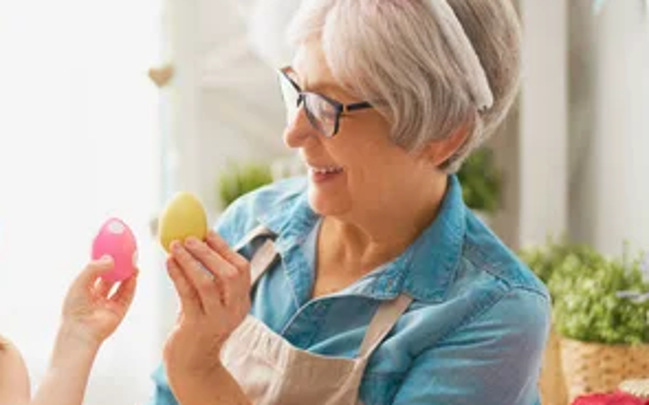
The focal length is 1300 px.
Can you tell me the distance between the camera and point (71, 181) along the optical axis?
2872 mm

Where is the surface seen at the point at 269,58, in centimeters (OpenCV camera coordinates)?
(-12, -32, 294)

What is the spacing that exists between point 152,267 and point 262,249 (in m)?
1.07

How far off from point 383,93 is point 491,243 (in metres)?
0.26

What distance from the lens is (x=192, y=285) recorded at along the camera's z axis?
5.13ft

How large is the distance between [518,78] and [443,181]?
0.17 m

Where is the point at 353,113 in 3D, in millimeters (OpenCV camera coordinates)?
(36, -113, 1677)

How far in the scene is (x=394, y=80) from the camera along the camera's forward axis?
5.40 ft

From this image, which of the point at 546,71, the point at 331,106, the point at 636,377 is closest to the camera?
the point at 331,106

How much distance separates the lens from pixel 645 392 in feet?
7.32

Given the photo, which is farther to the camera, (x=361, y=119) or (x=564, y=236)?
(x=564, y=236)

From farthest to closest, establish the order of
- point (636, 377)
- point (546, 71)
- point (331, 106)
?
point (546, 71) > point (636, 377) > point (331, 106)

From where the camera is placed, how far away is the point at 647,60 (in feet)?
9.33

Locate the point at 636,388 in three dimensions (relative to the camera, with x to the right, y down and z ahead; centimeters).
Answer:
(53, 32, 227)

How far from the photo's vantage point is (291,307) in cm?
179

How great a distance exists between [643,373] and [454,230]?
3.07ft

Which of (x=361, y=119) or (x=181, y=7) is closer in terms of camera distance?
(x=361, y=119)

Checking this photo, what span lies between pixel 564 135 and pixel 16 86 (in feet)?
4.10

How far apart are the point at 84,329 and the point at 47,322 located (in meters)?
1.41

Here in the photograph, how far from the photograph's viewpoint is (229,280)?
156cm

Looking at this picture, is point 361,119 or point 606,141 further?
point 606,141

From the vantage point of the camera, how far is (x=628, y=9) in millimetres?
2944

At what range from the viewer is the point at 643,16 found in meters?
2.86
